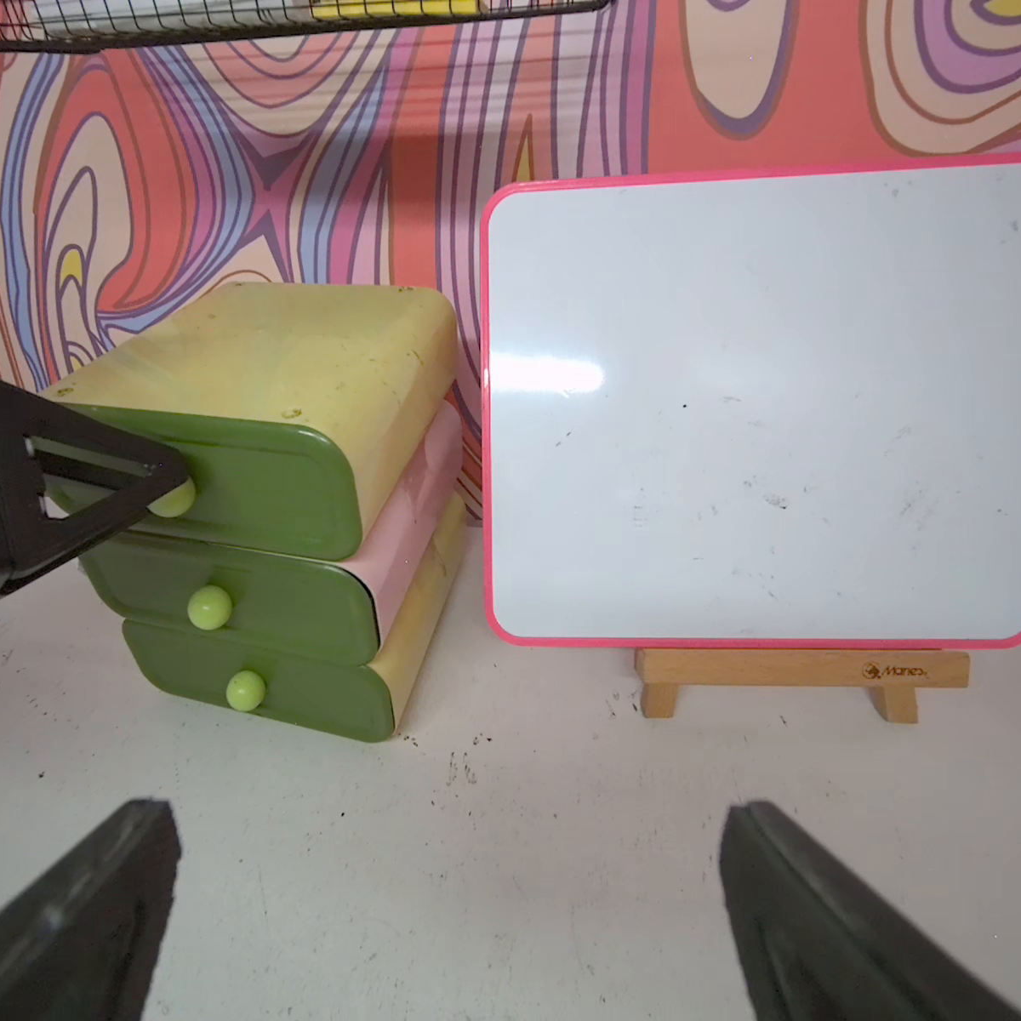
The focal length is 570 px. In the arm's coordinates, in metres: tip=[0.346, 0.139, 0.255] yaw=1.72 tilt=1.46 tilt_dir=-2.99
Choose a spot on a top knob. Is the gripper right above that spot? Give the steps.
Top knob: at (176, 499)
Going straight down, the gripper lands: below the picture
Offset right in the picture ~ -0.144 m
Offset up in the picture ~ 0.191 m
Picture right, in the arm's axes = (cos(yaw), sin(yaw)) = (cos(1.72), sin(1.72)) = (-0.149, 0.989)
Picture up, in the arm's axes = (-sin(yaw), cos(yaw)) = (-0.989, -0.149)
Move = offset right * picture right + offset up * picture up = -0.144 * (-0.149, 0.989) + 0.191 * (-0.989, -0.149) = (-0.167, -0.171) m
Goal = tip + move = (0.346, 0.139) + (-0.167, -0.171) = (0.179, -0.032) m
Distance to move = sqrt((-0.167)**2 + (-0.171)**2) = 0.239 m
Lined up (within 0.02 m)? 0.239 >= 0.02, so no
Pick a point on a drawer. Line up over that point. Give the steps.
Drawer: at (307, 355)
Going straight down, the gripper lands: below the picture
Offset right in the picture ~ -0.087 m
Offset up in the picture ~ 0.262 m
Picture right, in the arm's axes = (cos(yaw), sin(yaw)) = (cos(1.72), sin(1.72)) = (-0.149, 0.989)
Picture up, in the arm's axes = (-sin(yaw), cos(yaw)) = (-0.989, -0.149)
Move = offset right * picture right + offset up * picture up = -0.087 * (-0.149, 0.989) + 0.262 * (-0.989, -0.149) = (-0.246, -0.125) m
Goal = tip + move = (0.346, 0.139) + (-0.246, -0.125) = (0.100, 0.014) m
Distance to move = sqrt((-0.246)**2 + (-0.125)**2) = 0.276 m
Lined up already (within 0.02 m)? 0.276 >= 0.02, so no
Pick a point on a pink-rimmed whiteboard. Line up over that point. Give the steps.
Pink-rimmed whiteboard: at (773, 397)
Going straight down, the gripper lands: below the picture
Offset right in the picture ~ 0.196 m
Offset up in the picture ~ 0.287 m
Picture right, in the arm's axes = (cos(yaw), sin(yaw)) = (cos(1.72), sin(1.72)) = (-0.149, 0.989)
Picture up, in the arm's axes = (-sin(yaw), cos(yaw)) = (-0.989, -0.149)
Move = offset right * picture right + offset up * picture up = 0.196 * (-0.149, 0.989) + 0.287 * (-0.989, -0.149) = (-0.313, 0.151) m
Goal = tip + move = (0.346, 0.139) + (-0.313, 0.151) = (0.033, 0.290) m
Distance to move = sqrt((-0.313)**2 + 0.151**2) = 0.348 m
Lined up already (within 0.02 m)? 0.348 >= 0.02, so no
